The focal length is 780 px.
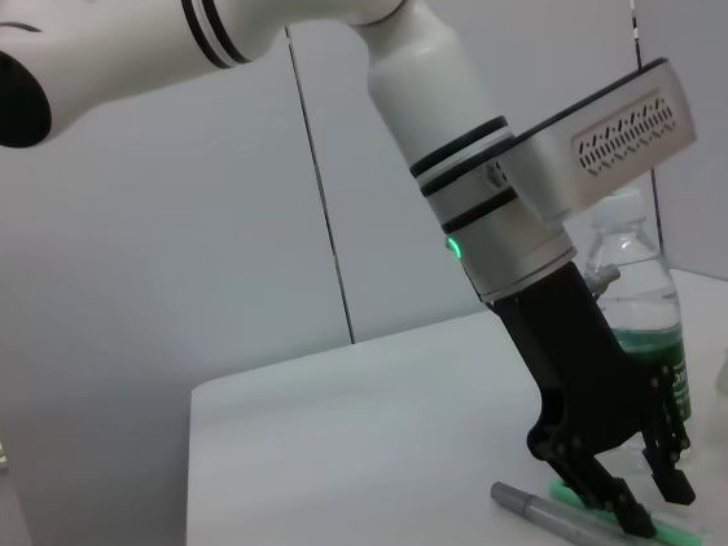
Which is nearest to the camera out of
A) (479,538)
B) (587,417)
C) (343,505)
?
(587,417)

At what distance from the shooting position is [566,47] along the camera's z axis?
0.914m

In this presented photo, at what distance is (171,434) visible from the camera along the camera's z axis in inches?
34.96

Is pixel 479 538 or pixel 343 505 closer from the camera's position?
pixel 479 538

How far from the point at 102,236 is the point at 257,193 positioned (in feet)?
0.555

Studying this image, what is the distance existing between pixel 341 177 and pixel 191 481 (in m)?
0.402

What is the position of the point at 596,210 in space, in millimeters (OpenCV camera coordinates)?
(144, -39, 484)

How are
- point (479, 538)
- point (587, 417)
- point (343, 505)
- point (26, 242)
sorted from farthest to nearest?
1. point (26, 242)
2. point (343, 505)
3. point (479, 538)
4. point (587, 417)

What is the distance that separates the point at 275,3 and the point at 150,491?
2.113ft

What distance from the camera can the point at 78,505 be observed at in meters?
0.879

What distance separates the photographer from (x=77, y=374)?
85.9cm

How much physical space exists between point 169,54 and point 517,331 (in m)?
0.245

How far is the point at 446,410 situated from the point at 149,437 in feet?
1.265

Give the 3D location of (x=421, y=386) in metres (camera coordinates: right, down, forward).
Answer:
(0.054, 0.106, 0.732)

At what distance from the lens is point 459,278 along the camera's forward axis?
3.076ft

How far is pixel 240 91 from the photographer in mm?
855

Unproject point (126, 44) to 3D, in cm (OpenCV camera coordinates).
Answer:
(-13.1, -12.7, 44.0)

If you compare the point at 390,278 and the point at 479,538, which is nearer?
the point at 479,538

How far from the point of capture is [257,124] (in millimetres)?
865

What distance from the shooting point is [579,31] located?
2.994 ft

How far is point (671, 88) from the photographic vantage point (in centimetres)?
37.2

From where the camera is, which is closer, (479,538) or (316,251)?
(479,538)
